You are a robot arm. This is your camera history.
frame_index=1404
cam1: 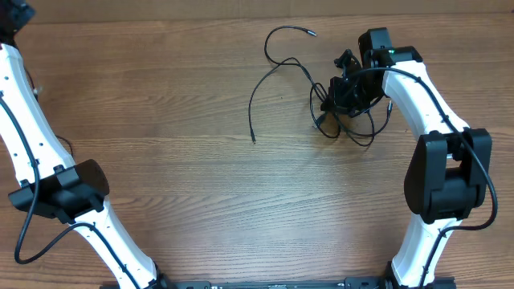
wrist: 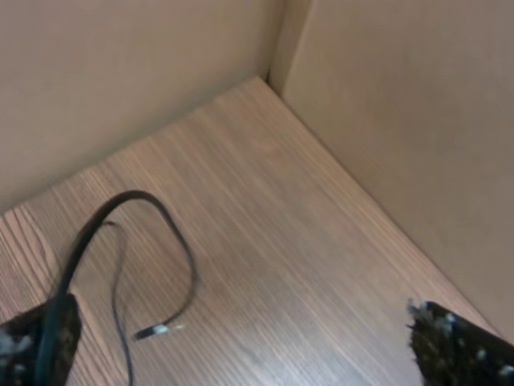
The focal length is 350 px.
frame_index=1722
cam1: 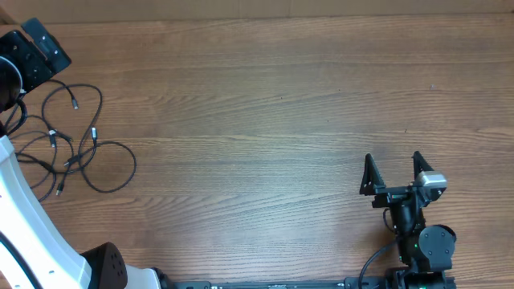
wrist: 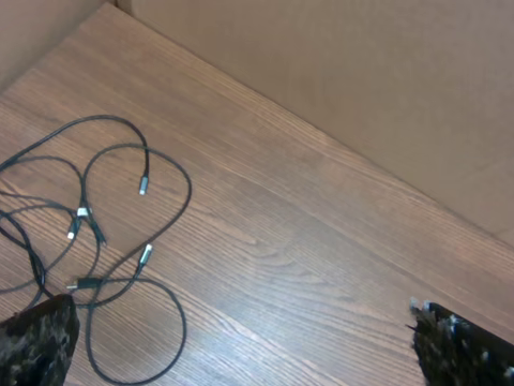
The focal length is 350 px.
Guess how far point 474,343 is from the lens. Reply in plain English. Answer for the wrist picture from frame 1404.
I'd say 2.8 in.

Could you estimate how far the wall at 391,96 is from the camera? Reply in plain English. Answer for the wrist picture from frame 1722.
Its depth is about 21.2 in.

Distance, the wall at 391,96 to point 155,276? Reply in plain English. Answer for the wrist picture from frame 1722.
I get 17.6 in.

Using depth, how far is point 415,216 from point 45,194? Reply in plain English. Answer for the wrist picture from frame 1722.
approx 24.7 in

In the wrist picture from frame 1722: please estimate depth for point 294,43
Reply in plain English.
Close to 21.5 in.

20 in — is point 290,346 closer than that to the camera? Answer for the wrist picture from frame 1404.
yes

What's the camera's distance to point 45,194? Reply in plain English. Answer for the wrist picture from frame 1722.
The depth is 20.0 in.

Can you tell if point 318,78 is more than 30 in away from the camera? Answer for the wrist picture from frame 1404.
no

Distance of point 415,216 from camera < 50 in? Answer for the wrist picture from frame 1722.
yes

